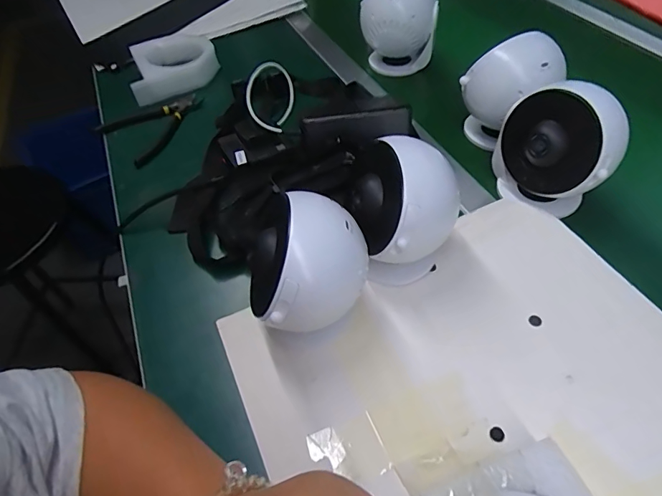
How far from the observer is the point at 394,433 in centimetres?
32.4

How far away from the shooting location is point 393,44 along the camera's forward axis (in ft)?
2.086

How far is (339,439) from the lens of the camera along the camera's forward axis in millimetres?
324

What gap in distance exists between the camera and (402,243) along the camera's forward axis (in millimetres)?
343

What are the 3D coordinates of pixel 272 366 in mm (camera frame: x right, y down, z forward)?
(-49, 100, 365)

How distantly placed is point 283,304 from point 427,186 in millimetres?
145

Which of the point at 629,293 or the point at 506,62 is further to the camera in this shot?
the point at 506,62

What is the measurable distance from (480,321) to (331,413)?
0.151 metres

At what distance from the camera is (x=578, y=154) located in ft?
1.303

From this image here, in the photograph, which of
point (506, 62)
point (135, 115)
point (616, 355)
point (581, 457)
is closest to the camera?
point (581, 457)

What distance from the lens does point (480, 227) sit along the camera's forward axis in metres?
0.439

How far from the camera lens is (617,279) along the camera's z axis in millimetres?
390

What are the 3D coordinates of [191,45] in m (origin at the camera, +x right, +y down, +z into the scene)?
(-0.215, -0.314, 0.674)

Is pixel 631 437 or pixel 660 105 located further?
pixel 660 105

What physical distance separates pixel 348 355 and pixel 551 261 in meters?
0.211

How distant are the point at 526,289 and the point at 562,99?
177 millimetres

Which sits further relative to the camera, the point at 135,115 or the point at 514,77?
the point at 135,115

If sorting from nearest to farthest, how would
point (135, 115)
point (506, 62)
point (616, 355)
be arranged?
point (616, 355), point (506, 62), point (135, 115)

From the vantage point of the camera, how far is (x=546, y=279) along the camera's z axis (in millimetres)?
399

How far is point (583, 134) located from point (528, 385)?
227mm

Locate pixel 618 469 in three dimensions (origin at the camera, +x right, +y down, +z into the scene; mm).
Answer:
(199, 154, 301)

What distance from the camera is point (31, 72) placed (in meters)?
0.816

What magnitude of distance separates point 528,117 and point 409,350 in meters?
0.256
